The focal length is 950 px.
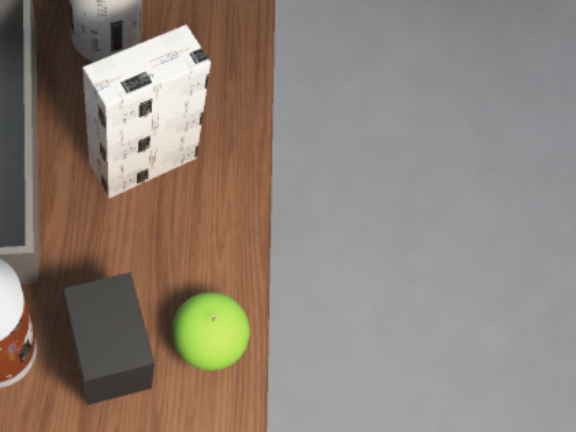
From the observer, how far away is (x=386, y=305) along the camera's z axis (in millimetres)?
1574

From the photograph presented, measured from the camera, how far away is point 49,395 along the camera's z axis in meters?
0.760

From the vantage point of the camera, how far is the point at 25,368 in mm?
752

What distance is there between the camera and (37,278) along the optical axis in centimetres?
78.6

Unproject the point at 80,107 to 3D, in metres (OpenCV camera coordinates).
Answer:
(-0.193, -0.101, 0.872)

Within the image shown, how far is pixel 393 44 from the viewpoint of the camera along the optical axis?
1.794 m

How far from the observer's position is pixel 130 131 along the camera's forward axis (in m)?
0.751

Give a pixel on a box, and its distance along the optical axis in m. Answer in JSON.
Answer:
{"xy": [145, 110], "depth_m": 0.734}

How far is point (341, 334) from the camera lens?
5.057 feet

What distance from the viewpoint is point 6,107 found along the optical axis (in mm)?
857

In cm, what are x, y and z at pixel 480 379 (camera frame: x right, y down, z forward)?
(30.5, 25.9, 154.8)
